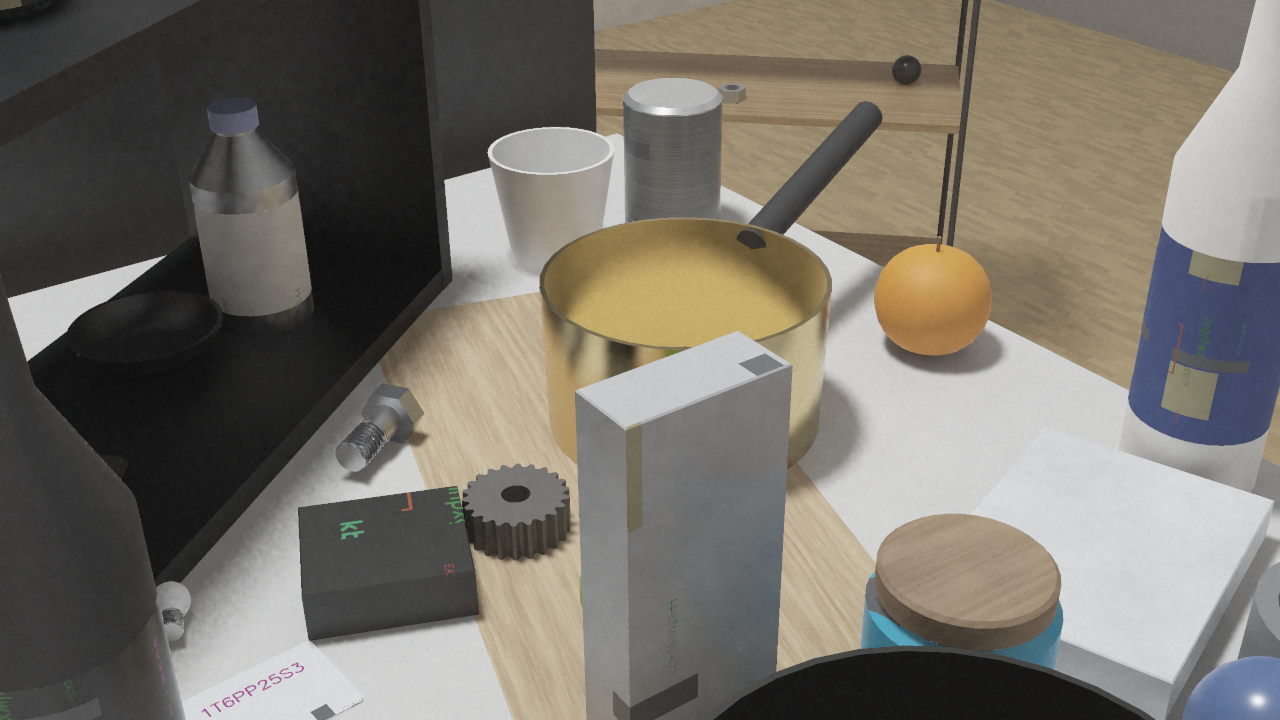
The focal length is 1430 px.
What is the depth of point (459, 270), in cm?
105.5
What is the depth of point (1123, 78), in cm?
364.0
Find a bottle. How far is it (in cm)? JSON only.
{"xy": [250, 225], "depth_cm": 89.8}
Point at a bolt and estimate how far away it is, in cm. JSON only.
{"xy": [380, 426], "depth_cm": 82.9}
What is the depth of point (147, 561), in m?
0.49
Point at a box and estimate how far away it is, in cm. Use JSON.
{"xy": [682, 529], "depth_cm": 58.1}
